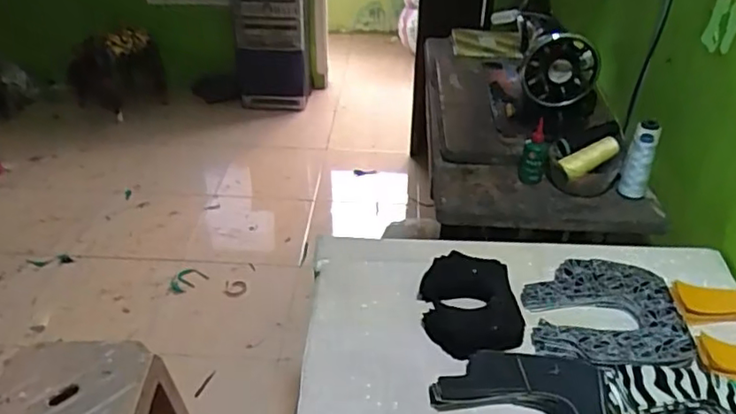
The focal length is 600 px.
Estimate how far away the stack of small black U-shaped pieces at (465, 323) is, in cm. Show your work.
Endpoints: (461, 252), (461, 360)
True size ≈ 14.5 cm
Size in pixels = 360 - 252 = 108 px
Distance = focal length * true size / size in pixels = 600 * 14.5 / 108 = 80.6 cm
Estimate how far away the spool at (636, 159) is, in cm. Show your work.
Endpoints: (648, 119), (629, 198)
True size ≈ 14.1 cm
Size in pixels = sqrt((648 - 629)^2 + (198 - 119)^2) = 81 px
Distance = focal length * true size / size in pixels = 600 * 14.1 / 81 = 104.4 cm
